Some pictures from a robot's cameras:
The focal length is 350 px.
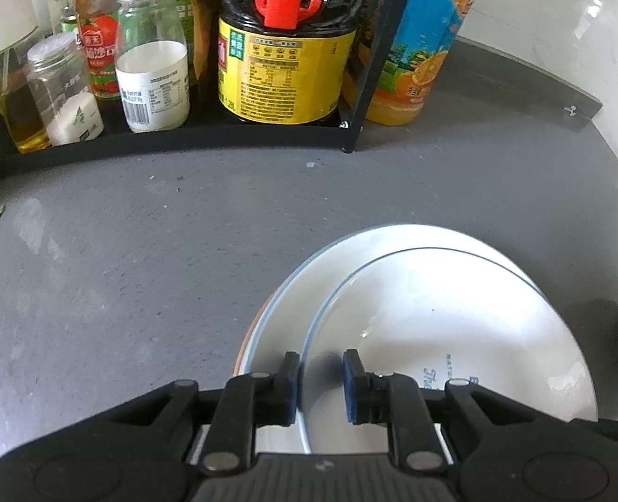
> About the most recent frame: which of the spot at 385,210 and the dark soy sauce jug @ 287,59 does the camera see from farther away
Looks like the spot at 385,210.
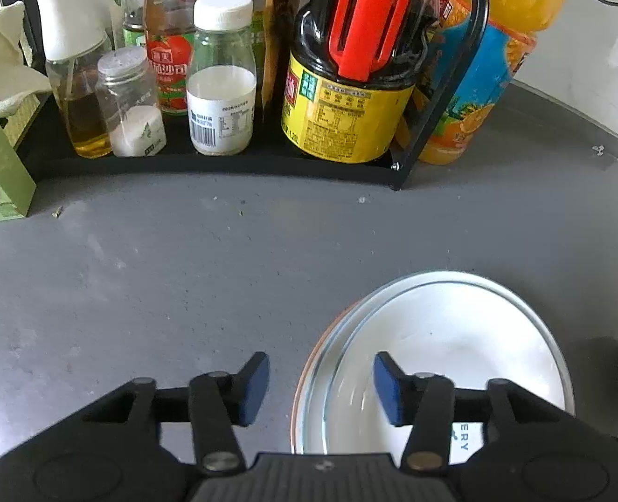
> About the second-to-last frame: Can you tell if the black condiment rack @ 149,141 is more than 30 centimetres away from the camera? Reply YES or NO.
NO
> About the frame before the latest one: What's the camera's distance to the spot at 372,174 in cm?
That's 27.2 centimetres.
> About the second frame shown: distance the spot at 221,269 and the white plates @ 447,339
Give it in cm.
It comes to 15.9 centimetres.
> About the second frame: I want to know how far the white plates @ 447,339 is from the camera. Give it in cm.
The white plates @ 447,339 sits about 19.5 centimetres away.
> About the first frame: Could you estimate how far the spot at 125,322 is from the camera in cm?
Approximately 18.3 centimetres.
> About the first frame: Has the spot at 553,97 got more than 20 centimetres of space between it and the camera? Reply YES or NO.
YES
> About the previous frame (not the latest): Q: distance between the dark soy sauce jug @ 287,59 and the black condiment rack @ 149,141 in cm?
I'd say 12.0 centimetres.
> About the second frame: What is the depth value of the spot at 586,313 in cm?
Approximately 28.2 centimetres.
